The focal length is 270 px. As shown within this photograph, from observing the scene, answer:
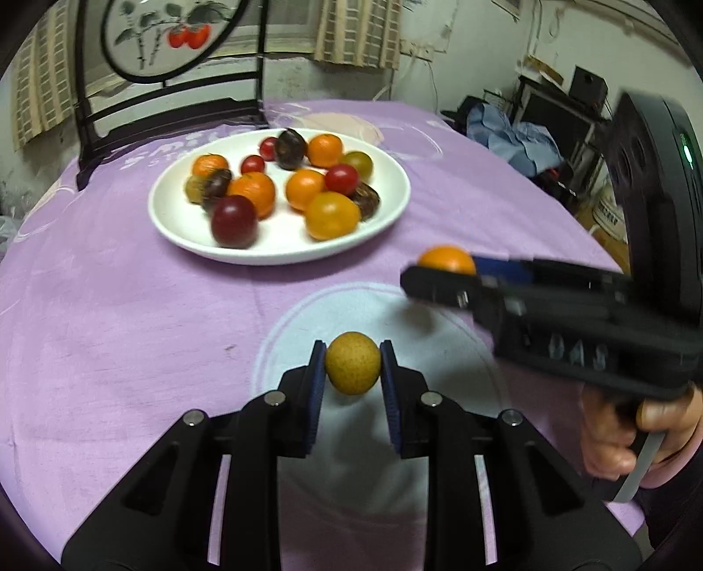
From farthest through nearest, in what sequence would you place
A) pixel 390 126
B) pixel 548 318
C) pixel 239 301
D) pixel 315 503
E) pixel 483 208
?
pixel 390 126
pixel 483 208
pixel 239 301
pixel 315 503
pixel 548 318

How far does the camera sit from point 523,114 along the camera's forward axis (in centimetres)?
107.8

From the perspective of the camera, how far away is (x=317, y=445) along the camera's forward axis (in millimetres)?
119

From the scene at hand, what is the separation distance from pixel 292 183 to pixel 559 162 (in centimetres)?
117.0

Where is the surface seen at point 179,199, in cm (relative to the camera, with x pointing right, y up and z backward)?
(-17.1, 7.9, -22.1)

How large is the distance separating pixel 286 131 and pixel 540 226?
13.38 inches

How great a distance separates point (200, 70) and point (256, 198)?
3.129 feet

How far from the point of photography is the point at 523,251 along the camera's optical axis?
251 mm

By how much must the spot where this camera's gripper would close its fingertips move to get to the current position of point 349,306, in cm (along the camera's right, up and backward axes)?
(-0.1, 1.6, -5.1)

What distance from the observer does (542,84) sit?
32.69 inches

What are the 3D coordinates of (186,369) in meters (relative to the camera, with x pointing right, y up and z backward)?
(-0.098, -0.053, -0.132)

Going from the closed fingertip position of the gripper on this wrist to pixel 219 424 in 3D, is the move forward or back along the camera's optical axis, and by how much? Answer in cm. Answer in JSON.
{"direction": "back", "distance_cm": 6.3}

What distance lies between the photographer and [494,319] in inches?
3.20

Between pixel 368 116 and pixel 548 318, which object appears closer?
pixel 548 318

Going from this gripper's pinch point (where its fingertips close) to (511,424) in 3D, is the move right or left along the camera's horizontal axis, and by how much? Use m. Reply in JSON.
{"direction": "right", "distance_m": 0.046}

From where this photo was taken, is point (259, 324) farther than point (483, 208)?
No

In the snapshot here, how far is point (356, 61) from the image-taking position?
2.345ft

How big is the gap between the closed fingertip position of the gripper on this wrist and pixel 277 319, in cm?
6.0

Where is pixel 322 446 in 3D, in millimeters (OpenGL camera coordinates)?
(-15, -86, -119)

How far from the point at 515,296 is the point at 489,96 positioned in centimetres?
157.2

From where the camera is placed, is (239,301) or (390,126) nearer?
(239,301)

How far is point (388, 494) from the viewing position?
10.3 centimetres

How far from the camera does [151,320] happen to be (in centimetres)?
14.6

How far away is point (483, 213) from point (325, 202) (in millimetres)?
203

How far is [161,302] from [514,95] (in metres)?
1.80

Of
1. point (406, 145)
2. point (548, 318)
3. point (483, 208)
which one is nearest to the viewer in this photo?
point (548, 318)

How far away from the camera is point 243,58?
689 mm
